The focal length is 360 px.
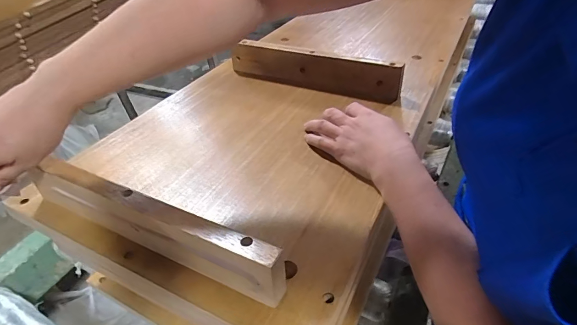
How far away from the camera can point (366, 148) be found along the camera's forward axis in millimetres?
415

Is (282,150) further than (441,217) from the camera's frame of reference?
Yes

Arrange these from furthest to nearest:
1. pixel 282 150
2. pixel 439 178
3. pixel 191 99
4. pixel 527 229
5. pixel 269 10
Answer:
pixel 439 178, pixel 191 99, pixel 282 150, pixel 269 10, pixel 527 229

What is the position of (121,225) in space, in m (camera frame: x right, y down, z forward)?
(-0.160, 0.060, 0.345)

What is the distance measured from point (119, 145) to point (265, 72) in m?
0.280

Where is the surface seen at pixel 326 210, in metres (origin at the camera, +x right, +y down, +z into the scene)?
(0.041, 0.052, 0.384)

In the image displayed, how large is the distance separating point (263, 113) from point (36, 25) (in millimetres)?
906

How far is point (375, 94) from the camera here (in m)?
0.569

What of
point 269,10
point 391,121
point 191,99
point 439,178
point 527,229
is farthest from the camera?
point 439,178

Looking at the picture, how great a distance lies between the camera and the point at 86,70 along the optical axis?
30.6cm

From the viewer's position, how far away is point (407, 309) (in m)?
0.524

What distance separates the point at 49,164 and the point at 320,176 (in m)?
0.291

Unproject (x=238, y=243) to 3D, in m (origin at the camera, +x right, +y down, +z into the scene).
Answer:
(-0.040, 0.064, 0.282)

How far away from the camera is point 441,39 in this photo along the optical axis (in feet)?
2.479

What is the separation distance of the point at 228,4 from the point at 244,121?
0.785 ft

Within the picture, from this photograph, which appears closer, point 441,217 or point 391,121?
point 441,217

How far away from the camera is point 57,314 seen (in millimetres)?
1345

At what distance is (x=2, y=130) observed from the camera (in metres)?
0.308

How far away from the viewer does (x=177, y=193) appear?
0.415 m

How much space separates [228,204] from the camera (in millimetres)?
397

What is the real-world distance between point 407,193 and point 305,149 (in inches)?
6.17

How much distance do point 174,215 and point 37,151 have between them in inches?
5.60

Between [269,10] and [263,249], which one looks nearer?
[263,249]
